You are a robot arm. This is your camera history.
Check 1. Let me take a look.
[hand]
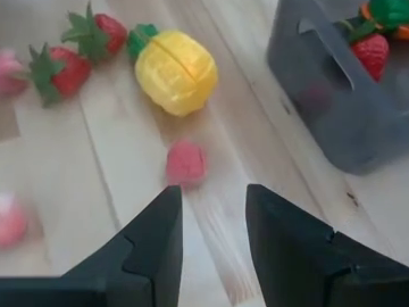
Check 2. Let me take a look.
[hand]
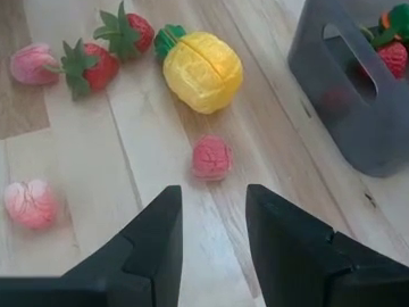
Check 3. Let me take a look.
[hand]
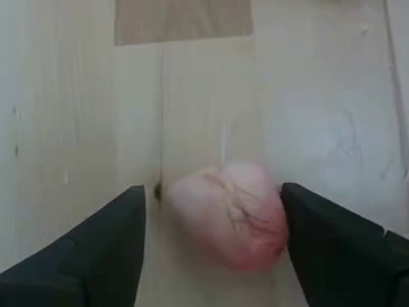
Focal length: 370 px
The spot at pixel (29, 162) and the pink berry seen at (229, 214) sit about 2.7 inches from each other.
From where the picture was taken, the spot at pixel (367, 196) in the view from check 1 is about 10.0 inches away.
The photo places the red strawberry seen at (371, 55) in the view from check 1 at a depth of 10.6 inches.
